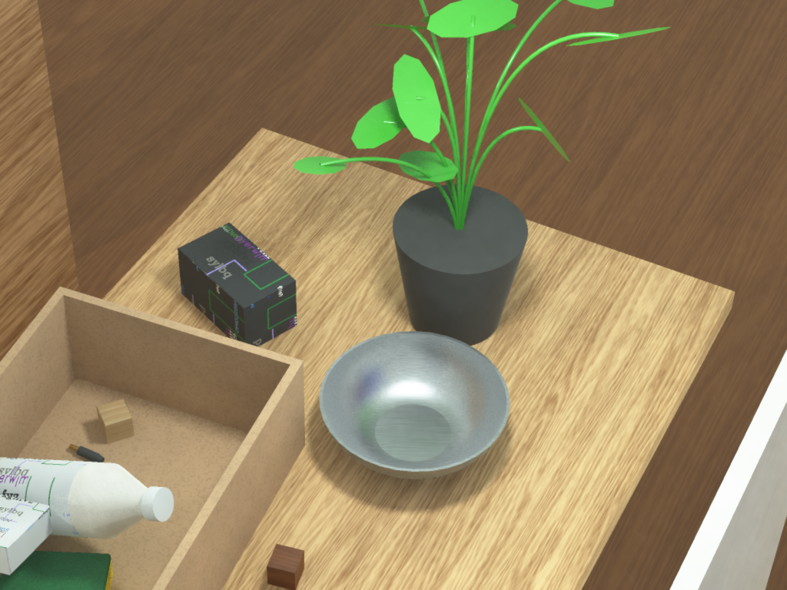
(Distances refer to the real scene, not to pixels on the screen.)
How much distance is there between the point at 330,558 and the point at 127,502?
20.7 cm

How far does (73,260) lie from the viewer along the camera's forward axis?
240.7cm

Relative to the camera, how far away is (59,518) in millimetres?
1508

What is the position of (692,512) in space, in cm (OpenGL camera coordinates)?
(49.8, -36.3, -284.0)

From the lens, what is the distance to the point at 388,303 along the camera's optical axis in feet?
6.009

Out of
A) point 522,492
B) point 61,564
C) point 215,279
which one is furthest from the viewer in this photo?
point 215,279

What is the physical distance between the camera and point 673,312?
183.2cm

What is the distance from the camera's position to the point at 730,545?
59.82 inches

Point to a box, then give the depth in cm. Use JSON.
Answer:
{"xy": [237, 286], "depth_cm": 174.8}

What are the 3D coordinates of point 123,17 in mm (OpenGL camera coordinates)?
(-608, 626, -3835)

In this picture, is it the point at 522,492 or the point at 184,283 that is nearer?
the point at 522,492

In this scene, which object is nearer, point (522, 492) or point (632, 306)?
point (522, 492)

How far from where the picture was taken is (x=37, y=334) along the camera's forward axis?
5.336 ft

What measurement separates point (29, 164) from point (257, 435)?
0.828m

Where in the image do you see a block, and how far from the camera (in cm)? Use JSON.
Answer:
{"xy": [285, 567], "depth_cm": 154.1}

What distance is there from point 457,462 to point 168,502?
1.000 ft

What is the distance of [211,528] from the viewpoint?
4.854 feet

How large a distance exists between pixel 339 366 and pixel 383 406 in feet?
0.208

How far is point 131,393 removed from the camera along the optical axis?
1.720 meters
